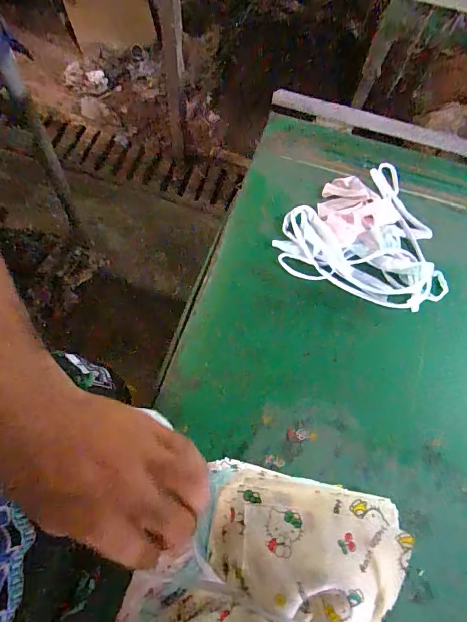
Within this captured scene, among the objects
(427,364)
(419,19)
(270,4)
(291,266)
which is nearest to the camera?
(427,364)

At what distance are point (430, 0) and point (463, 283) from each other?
2.427 ft

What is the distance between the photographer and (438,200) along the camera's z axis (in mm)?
780

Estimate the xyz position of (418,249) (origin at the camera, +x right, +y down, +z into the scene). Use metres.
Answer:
(0.333, -0.110, 0.720)

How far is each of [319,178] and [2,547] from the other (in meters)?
0.736

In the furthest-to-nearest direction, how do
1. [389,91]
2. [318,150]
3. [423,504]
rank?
[389,91] > [318,150] > [423,504]

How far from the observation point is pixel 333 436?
60.5cm

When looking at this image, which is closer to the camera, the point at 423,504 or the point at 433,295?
the point at 423,504

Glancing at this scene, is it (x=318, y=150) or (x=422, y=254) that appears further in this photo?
(x=318, y=150)

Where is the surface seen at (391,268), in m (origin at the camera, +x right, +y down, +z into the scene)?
(0.276, -0.075, 0.702)

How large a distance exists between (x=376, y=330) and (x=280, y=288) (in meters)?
0.178

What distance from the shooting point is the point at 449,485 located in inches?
23.08

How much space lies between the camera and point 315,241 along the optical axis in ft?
2.367

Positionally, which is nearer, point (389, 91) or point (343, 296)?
point (343, 296)

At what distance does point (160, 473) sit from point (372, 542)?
155 millimetres

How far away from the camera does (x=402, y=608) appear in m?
0.529

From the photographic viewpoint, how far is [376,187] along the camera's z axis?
771 millimetres

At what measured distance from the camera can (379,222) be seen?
73.6 cm

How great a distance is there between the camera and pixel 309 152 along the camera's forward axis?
0.805m

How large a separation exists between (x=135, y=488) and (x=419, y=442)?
1.654ft

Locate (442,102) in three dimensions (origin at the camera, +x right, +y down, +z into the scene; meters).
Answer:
(0.590, -0.591, 1.134)

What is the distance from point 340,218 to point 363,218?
0.048m

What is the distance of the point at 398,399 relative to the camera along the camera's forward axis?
24.61 inches
